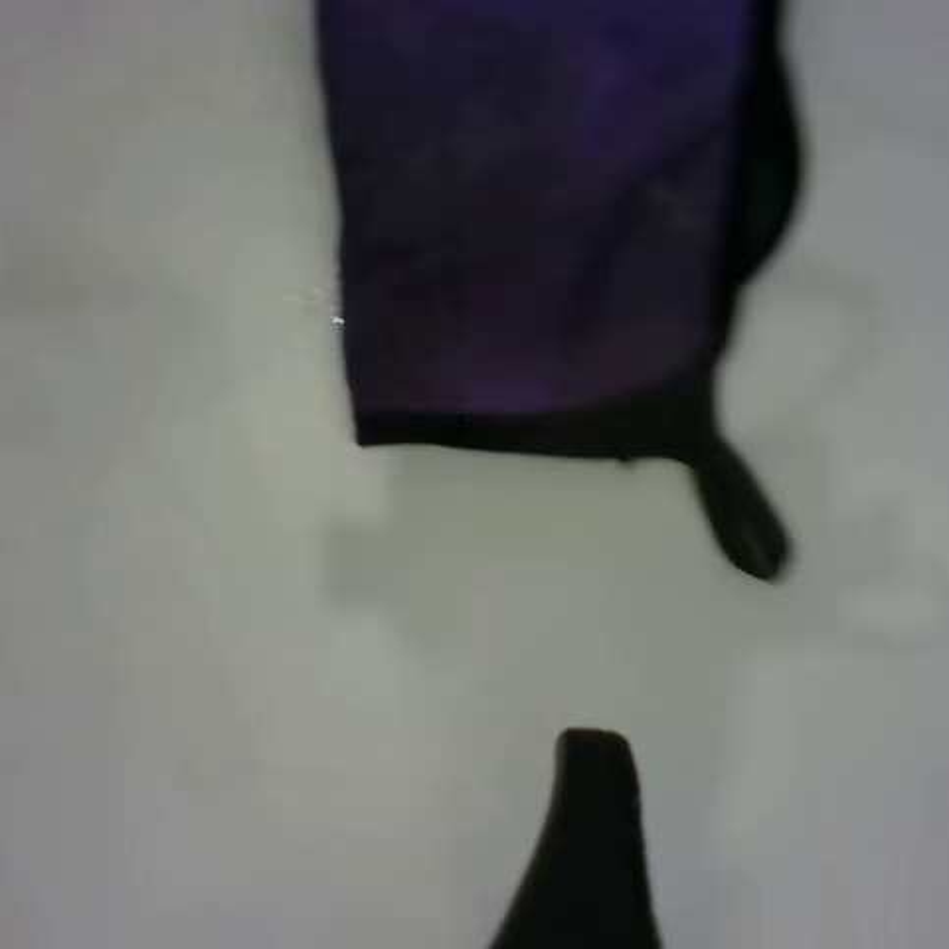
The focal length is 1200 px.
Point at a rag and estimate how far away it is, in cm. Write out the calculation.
Pixel: (542, 200)
Edge pixels: (343, 290), (742, 290)
Apparent span = 742 - 343 = 399 px
Actual span ≈ 11.1 cm
Distance from the camera = focal length * actual span / apparent span = 1200 * 11.1 / 399 = 33.4 cm
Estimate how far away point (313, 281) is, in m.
0.33
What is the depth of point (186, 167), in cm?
32.3
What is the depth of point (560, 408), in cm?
32.8
